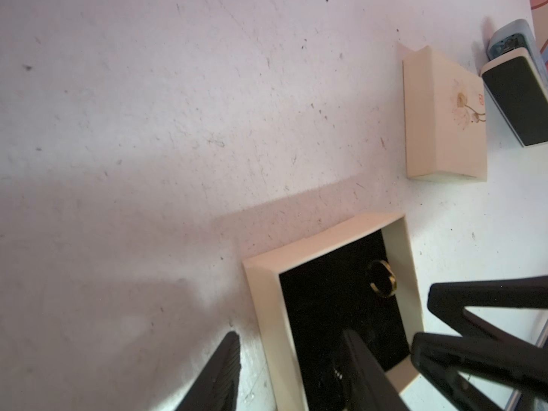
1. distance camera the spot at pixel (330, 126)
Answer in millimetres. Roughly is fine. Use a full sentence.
Judging by eye, the spot at pixel (330, 126) is 149 mm from the camera.
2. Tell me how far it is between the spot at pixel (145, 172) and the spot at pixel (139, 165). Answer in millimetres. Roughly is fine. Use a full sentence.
As the crow flies, the spot at pixel (145, 172) to the spot at pixel (139, 165) is 3 mm.
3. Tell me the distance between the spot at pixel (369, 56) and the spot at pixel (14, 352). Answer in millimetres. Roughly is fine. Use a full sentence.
Between the spot at pixel (369, 56) and the spot at pixel (14, 352), the distance is 220 mm.
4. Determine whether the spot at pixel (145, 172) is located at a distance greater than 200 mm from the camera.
no
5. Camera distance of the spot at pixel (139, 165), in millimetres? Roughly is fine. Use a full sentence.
The spot at pixel (139, 165) is at a depth of 102 mm.
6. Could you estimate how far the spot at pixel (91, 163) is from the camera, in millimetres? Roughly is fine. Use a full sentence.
The depth of the spot at pixel (91, 163) is 95 mm.
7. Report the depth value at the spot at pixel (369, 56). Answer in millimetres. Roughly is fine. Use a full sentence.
Relative to the camera, the spot at pixel (369, 56) sits at a depth of 169 mm.
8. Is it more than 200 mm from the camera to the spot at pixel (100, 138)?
no
